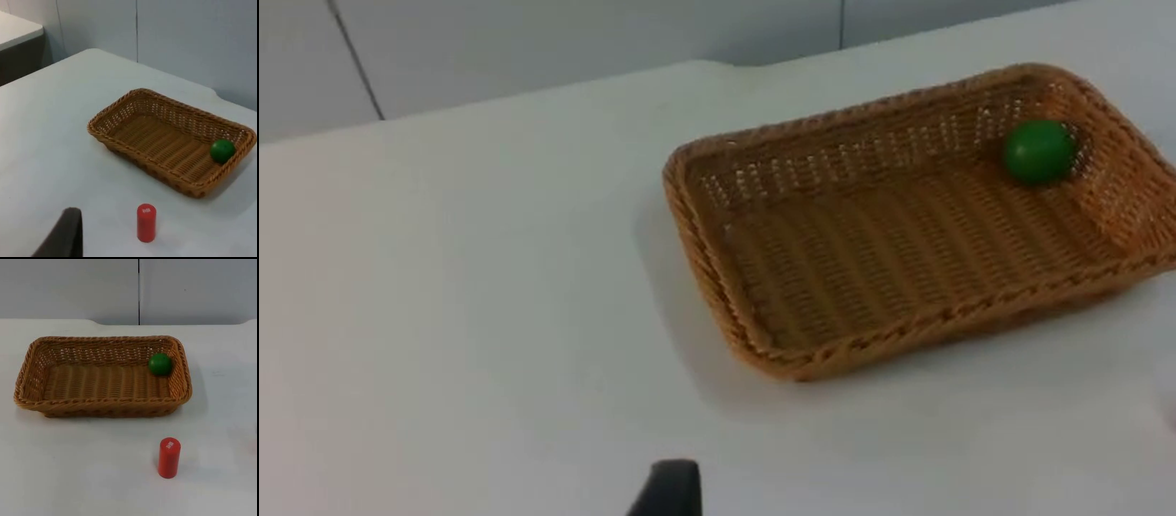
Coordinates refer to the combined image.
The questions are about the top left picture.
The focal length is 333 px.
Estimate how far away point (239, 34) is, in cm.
76.9
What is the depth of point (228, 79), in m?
0.842
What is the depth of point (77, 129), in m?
0.790
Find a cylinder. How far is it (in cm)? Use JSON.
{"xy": [146, 222], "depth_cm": 49.7}
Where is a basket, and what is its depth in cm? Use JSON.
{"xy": [157, 167], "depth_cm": 58.3}
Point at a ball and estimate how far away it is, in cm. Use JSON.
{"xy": [222, 150], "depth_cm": 60.8}
